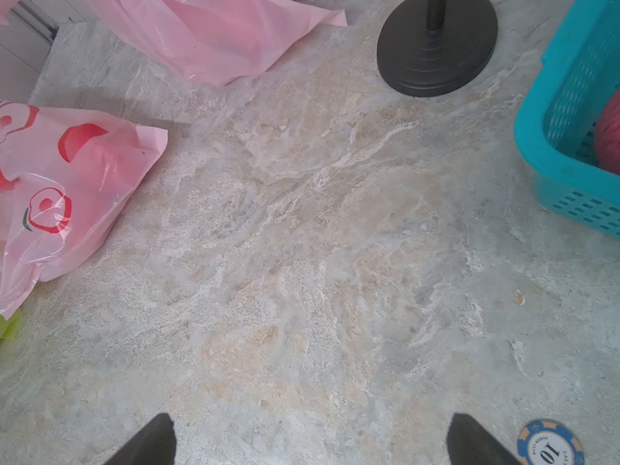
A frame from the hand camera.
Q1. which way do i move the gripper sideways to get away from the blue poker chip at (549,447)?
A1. Left.

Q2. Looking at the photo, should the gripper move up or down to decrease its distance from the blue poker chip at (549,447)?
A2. Down.

